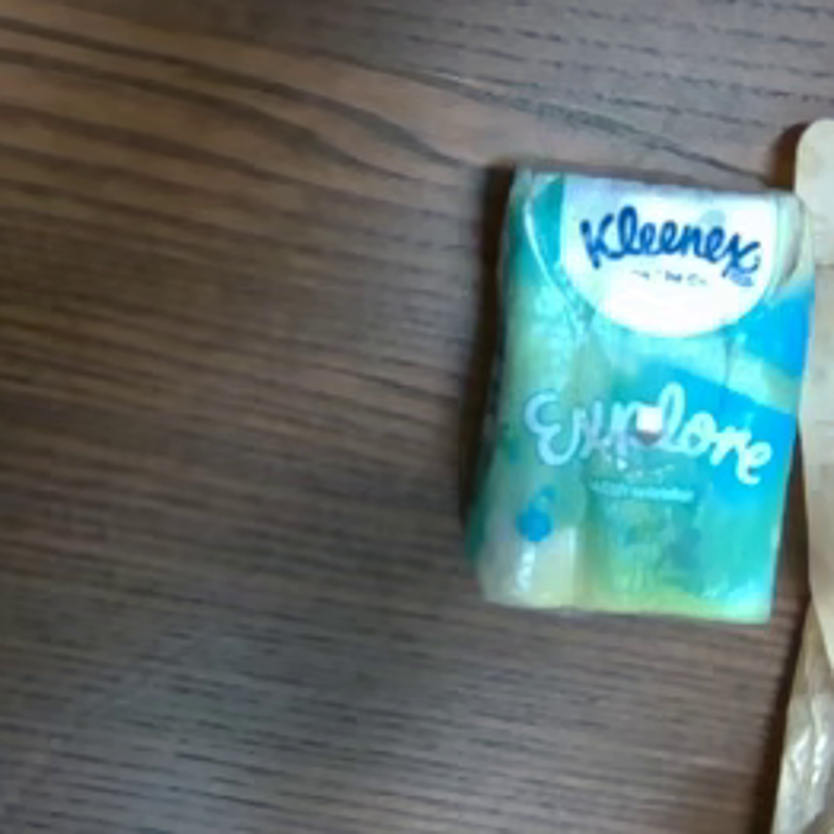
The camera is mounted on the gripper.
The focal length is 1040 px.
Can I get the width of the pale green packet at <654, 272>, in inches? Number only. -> 2.0
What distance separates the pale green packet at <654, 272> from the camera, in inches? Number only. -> 6.6
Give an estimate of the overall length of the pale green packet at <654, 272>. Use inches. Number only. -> 2.8
